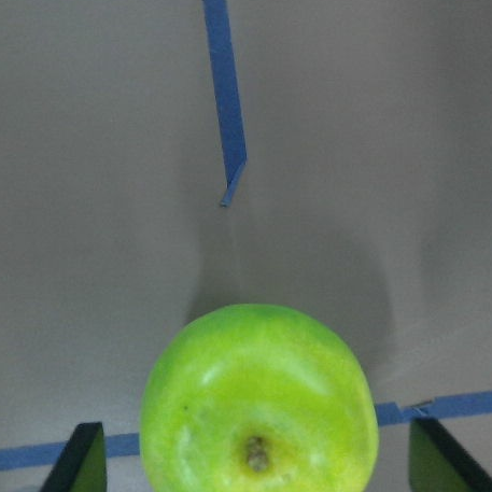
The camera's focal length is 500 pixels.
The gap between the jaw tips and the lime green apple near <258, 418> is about 8 mm.
